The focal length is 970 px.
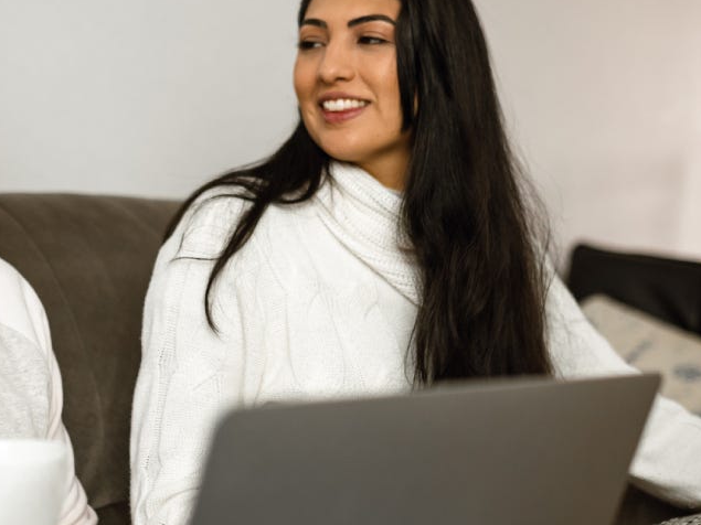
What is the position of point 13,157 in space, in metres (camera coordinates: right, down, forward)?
(-0.58, -0.18, 1.65)

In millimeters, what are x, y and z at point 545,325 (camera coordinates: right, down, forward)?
(318, 104, 1609)

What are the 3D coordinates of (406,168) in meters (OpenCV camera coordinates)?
(0.09, -0.15, 1.57)

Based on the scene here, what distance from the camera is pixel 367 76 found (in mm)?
1458

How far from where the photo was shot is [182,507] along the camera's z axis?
1.09 metres

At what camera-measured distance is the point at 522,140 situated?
9.45 ft

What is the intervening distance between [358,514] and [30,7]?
1.31m

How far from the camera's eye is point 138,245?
1.52m

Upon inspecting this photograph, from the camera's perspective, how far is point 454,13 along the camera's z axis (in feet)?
4.86

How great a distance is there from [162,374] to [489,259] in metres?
0.55

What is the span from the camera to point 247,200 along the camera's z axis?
1453 millimetres

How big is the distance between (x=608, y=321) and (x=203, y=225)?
143cm

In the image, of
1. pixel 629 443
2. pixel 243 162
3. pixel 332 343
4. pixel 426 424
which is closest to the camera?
pixel 426 424

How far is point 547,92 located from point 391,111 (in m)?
1.62

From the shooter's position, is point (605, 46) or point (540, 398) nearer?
point (540, 398)

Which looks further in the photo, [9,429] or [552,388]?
[9,429]

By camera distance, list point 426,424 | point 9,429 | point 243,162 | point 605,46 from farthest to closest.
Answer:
point 605,46 > point 243,162 > point 9,429 > point 426,424

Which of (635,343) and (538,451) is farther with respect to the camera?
(635,343)

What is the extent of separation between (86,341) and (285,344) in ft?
0.92

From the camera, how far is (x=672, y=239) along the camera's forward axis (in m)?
3.81

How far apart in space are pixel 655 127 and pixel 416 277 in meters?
2.35

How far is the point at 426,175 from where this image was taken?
1.50 m

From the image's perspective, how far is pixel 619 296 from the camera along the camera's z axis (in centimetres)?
274
